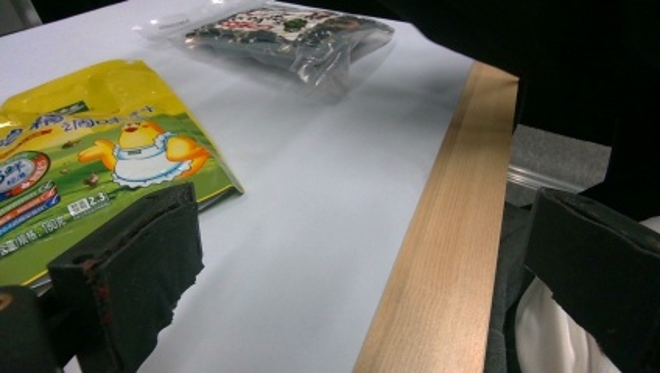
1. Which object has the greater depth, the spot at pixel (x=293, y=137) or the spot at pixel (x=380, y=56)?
spot at pixel (x=380, y=56)
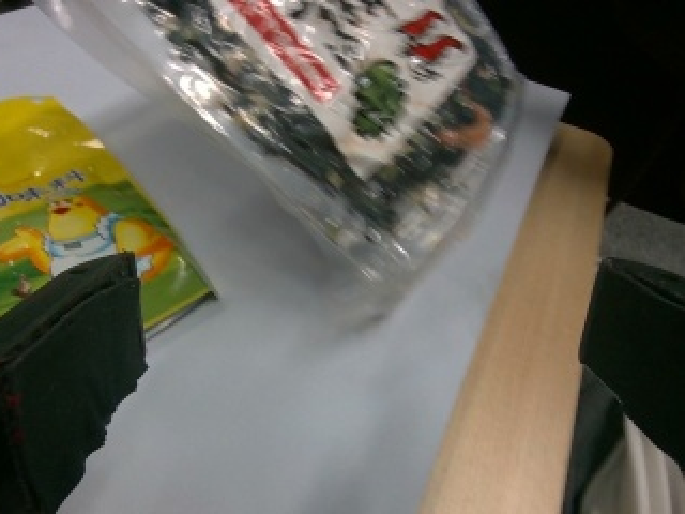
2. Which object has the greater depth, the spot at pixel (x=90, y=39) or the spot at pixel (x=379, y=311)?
spot at pixel (x=379, y=311)
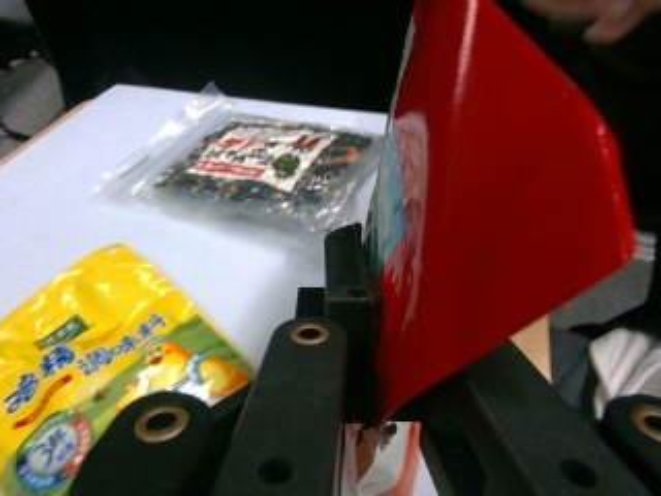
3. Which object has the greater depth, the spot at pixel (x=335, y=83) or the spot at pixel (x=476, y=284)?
spot at pixel (x=335, y=83)
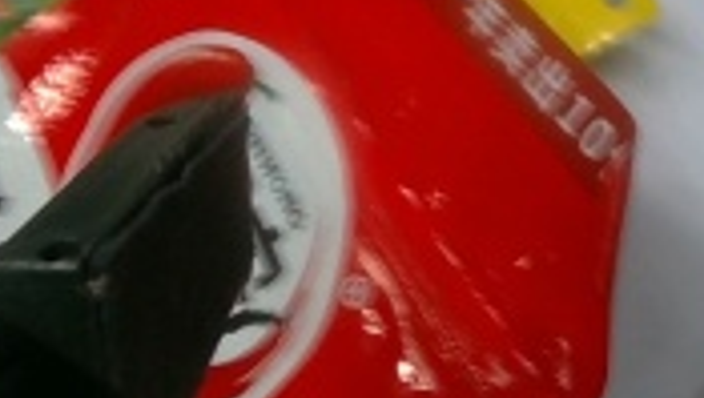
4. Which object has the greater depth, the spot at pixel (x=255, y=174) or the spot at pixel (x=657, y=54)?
spot at pixel (x=657, y=54)
